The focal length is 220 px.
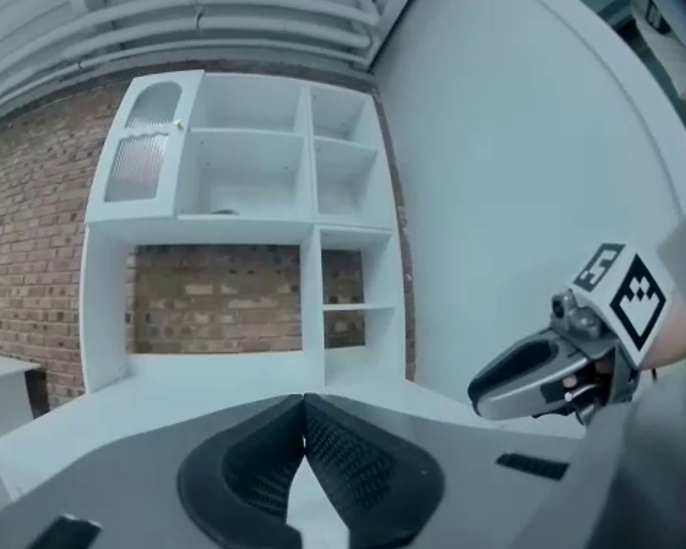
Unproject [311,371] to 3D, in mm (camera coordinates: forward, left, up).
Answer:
(646, 93, -309)

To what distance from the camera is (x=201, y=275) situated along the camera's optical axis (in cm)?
76.2

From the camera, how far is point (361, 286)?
103.4 cm

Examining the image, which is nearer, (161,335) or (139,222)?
(139,222)

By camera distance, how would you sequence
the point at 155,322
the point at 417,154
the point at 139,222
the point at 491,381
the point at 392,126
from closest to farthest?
the point at 491,381
the point at 139,222
the point at 155,322
the point at 417,154
the point at 392,126

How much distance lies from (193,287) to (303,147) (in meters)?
0.680

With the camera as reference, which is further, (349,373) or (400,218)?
(400,218)

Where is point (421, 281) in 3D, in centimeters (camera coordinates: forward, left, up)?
(112.0, -40.7, -3.4)

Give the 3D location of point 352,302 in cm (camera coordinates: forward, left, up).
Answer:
(100.3, -4.5, -12.6)

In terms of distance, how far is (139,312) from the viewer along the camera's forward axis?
0.635 meters

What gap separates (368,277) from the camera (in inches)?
35.99

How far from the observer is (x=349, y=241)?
820 mm

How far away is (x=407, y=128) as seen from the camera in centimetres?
115.6

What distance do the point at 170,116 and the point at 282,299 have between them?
80.9 centimetres

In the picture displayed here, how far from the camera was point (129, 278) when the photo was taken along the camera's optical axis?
0.634 metres

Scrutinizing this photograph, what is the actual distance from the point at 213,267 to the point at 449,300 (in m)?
1.026

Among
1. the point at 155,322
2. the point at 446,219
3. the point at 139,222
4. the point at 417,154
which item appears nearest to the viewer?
the point at 139,222

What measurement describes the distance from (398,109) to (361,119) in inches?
18.88

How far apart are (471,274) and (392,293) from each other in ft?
1.236

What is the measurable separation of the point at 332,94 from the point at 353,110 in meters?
0.141

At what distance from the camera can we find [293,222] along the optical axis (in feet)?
2.095

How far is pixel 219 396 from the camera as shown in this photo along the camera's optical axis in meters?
0.495

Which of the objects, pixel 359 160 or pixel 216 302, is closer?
pixel 216 302
